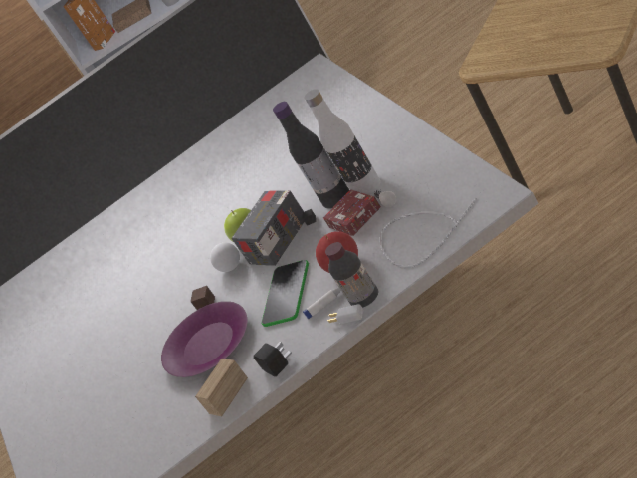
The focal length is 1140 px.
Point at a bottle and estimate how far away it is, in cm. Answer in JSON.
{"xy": [350, 276], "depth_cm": 188.3}
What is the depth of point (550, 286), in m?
2.87
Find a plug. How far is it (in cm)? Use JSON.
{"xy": [347, 314], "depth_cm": 190.1}
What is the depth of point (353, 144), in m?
2.10
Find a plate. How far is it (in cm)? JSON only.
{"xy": [204, 339], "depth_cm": 206.3}
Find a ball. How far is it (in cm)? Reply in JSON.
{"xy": [225, 257], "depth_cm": 215.2}
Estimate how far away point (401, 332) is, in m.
3.01
